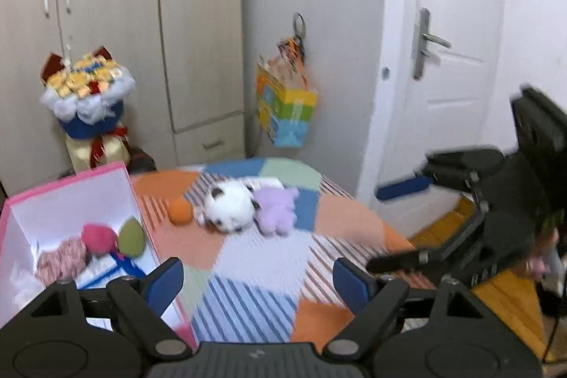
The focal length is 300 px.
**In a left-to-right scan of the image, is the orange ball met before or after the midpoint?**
before

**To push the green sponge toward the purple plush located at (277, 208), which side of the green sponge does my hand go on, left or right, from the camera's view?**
left

